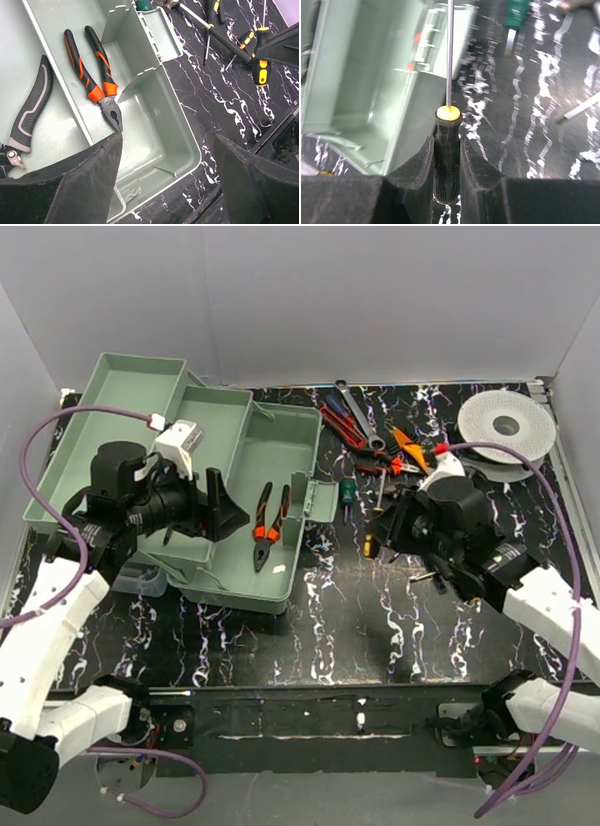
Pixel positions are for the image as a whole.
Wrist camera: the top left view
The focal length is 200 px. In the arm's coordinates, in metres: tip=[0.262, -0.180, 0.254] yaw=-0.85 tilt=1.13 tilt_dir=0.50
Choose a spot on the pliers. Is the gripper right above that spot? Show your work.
Pliers: at (108, 107)
Spot straight below the gripper: (112, 148)
Offset right in the image: about -0.014 m
Offset up in the image: about 0.069 m
Image right, in the arm's axes = (cos(yaw), sin(yaw)) = (cos(-0.85), sin(-0.85)) = (0.660, -0.751)
Image up, in the arm's axes = (-sin(yaw), cos(yaw)) = (0.751, 0.660)
Move = offset right * image right + offset up * image up = -0.014 * (0.660, -0.751) + 0.069 * (0.751, 0.660) = (0.043, 0.056) m
Goal = tip + move = (0.262, -0.180) + (0.043, 0.056) = (0.305, -0.124) m
Length of the move = sqrt(0.043^2 + 0.056^2) = 0.071 m
Lined up (within 0.02 m)? 0.071 >= 0.02, so no
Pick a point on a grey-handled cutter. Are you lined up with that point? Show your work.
Grey-handled cutter: at (32, 112)
Spot straight below the gripper: (112, 148)
Offset right in the image: about -0.105 m
Offset up in the image: about 0.029 m
Image right, in the arm's axes = (cos(yaw), sin(yaw)) = (cos(-0.85), sin(-0.85)) = (0.660, -0.751)
Image up, in the arm's axes = (-sin(yaw), cos(yaw)) = (0.751, 0.660)
Move = offset right * image right + offset up * image up = -0.105 * (0.660, -0.751) + 0.029 * (0.751, 0.660) = (-0.048, 0.098) m
Goal = tip + move = (0.262, -0.180) + (-0.048, 0.098) = (0.214, -0.082) m
Length of the move = sqrt((-0.048)^2 + 0.098^2) = 0.109 m
Lined up (within 0.02 m)? 0.109 >= 0.02, so no
